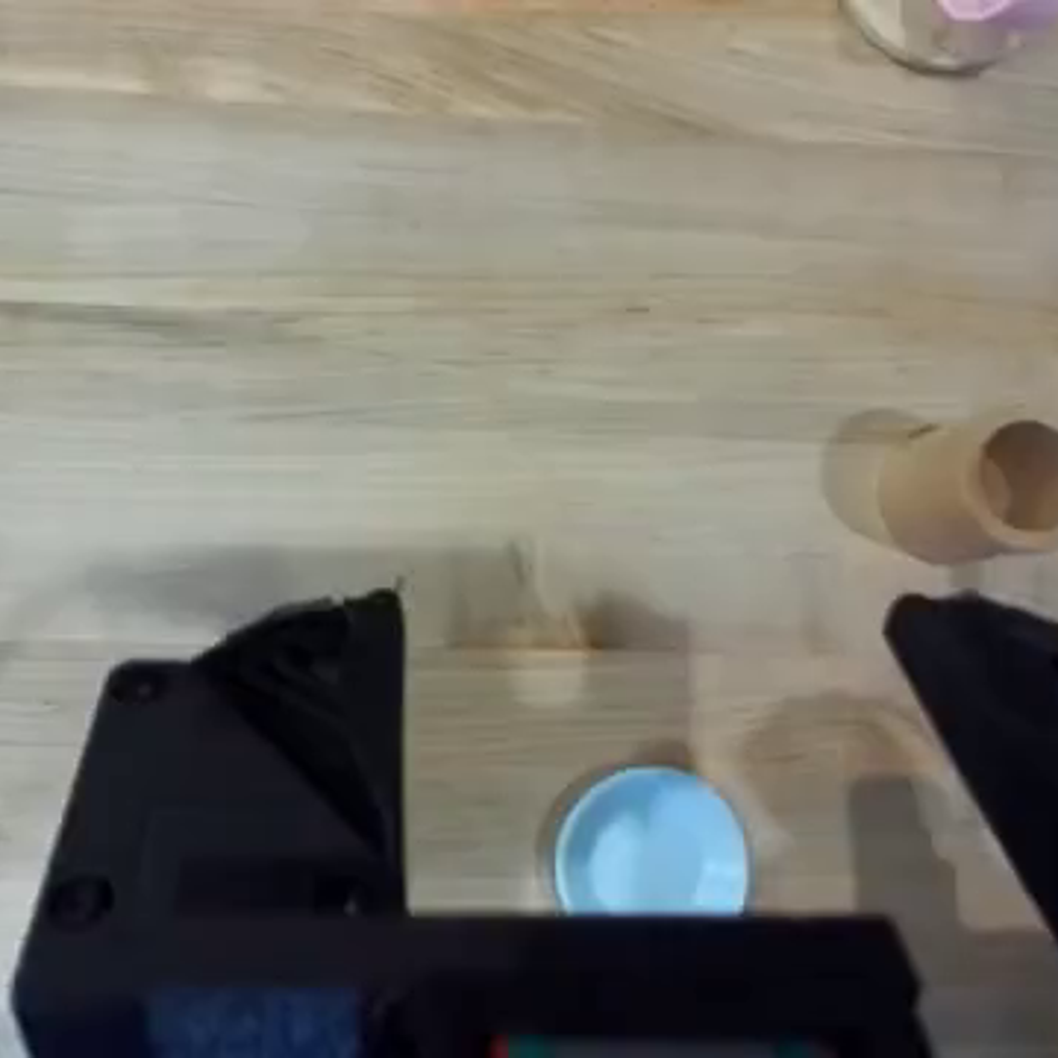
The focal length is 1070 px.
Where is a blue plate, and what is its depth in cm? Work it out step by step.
Location: (653, 839)
Endpoints: (556, 840), (745, 840)
Size in the image = 745 - 556 = 189 px
True size ≈ 7.8 cm
Depth = focal length · true size / size in the image = 1070 · 7.8 / 189 = 44.2 cm
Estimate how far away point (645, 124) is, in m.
0.47
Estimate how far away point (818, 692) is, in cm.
45.5
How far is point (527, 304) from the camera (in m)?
0.46
